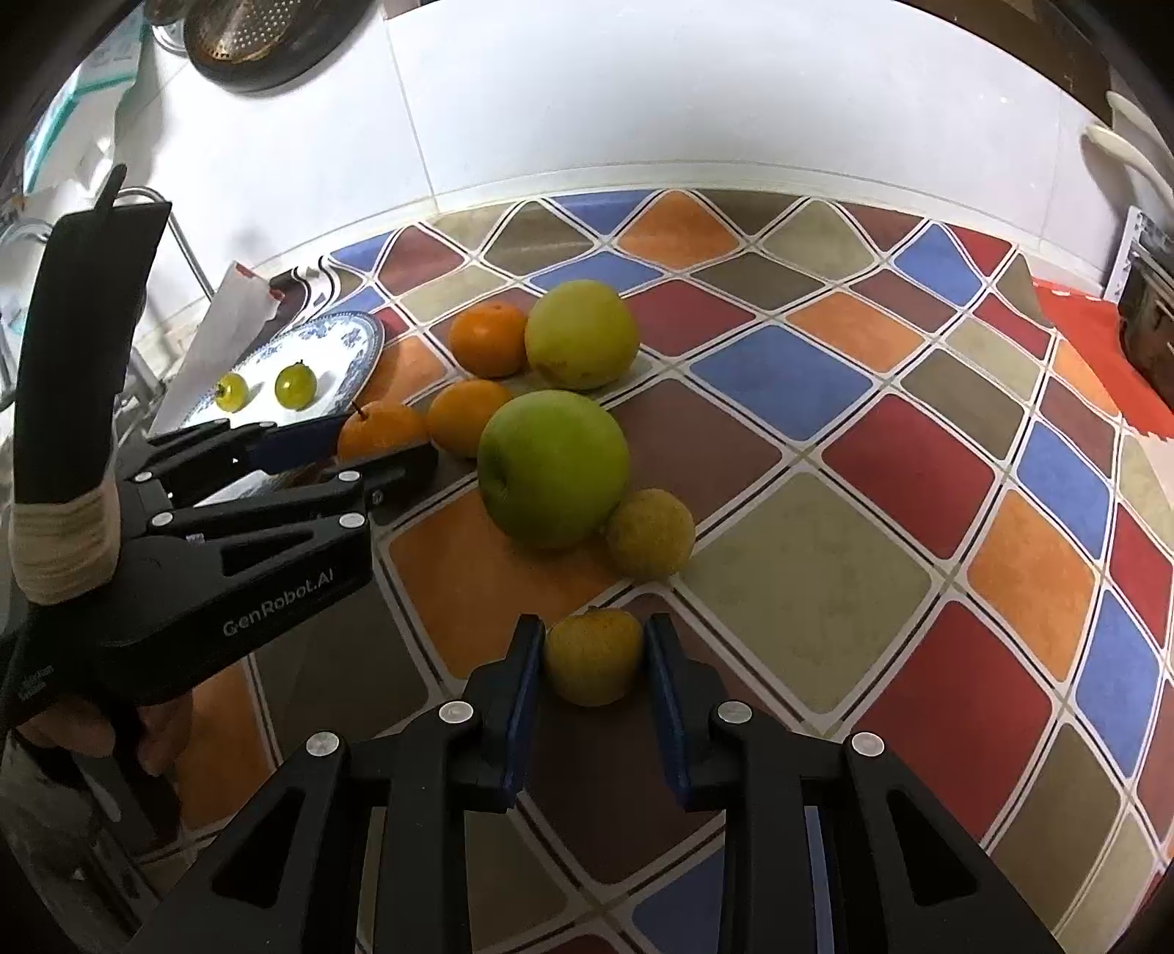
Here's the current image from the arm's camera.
<question>gripper aperture needed for the green apple at pixel column 552, row 455? A rough figure will do.</question>
<answer>About 47 mm.</answer>
